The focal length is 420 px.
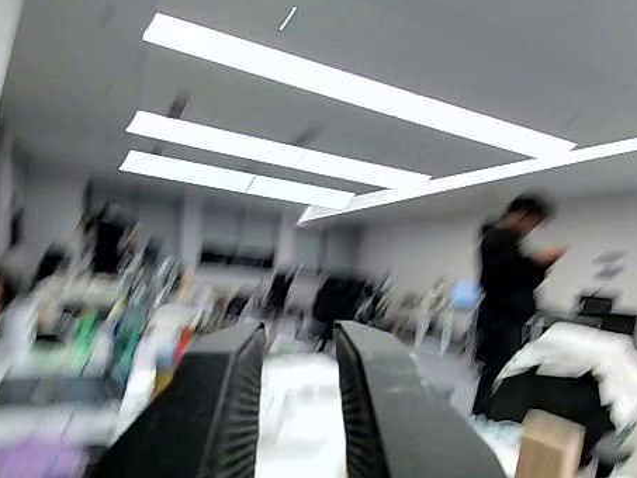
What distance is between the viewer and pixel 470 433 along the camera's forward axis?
0.206 feet

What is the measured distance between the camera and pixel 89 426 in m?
0.733

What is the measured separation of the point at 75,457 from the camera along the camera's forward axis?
535 millimetres

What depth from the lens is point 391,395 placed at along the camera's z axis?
2.62 inches

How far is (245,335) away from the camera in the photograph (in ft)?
0.266

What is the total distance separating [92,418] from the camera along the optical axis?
2.522 feet
